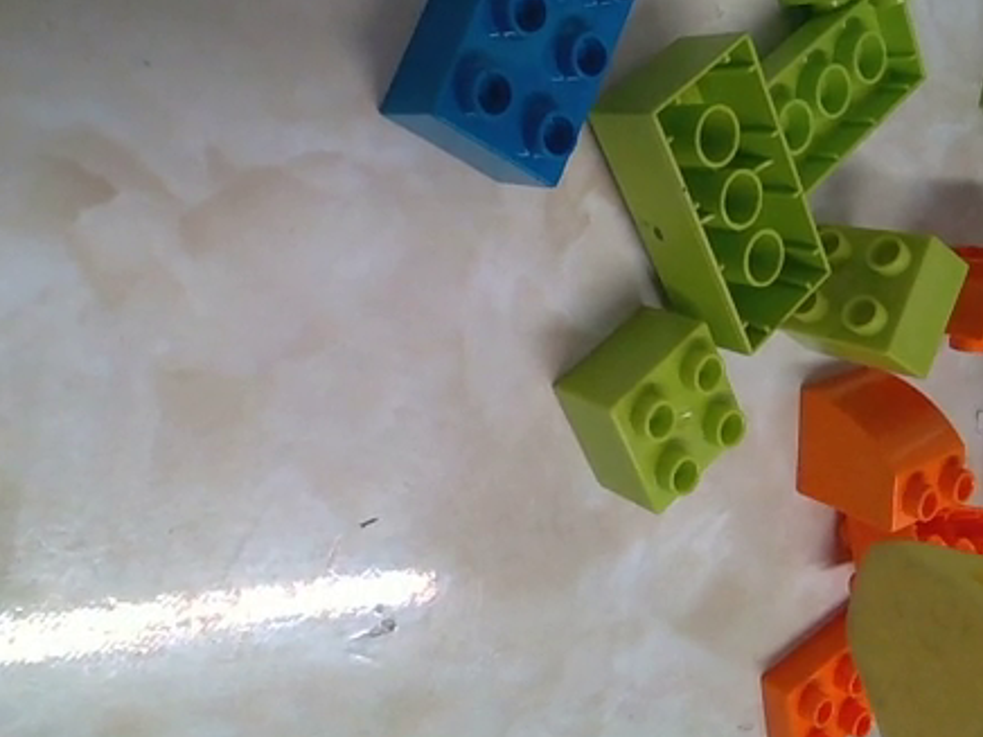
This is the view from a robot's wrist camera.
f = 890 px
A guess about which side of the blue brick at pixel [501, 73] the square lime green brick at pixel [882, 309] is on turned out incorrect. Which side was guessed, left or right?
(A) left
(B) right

(A)

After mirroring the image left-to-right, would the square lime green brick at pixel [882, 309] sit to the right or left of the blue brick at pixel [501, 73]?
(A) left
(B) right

(A)

